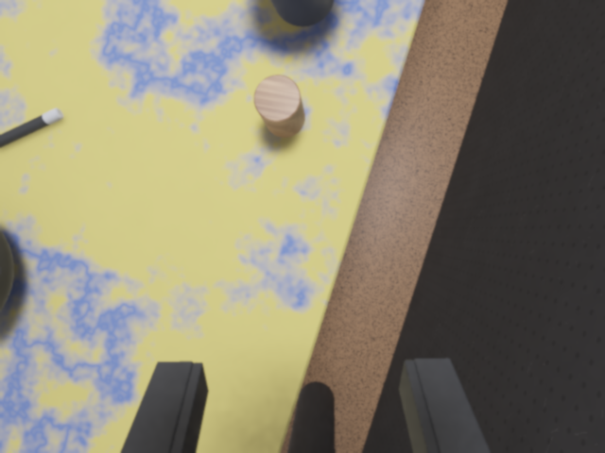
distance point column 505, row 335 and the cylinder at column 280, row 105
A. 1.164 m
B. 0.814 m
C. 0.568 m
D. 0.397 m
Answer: D. 0.397 m
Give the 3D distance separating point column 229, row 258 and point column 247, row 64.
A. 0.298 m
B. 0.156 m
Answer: B. 0.156 m
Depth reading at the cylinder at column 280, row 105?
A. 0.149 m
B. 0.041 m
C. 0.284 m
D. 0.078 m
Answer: C. 0.284 m
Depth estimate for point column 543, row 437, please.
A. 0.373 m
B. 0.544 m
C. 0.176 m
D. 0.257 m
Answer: A. 0.373 m
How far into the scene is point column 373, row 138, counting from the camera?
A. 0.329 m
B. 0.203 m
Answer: A. 0.329 m
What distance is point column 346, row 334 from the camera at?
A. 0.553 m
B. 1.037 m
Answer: B. 1.037 m
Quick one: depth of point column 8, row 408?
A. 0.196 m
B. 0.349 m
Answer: B. 0.349 m
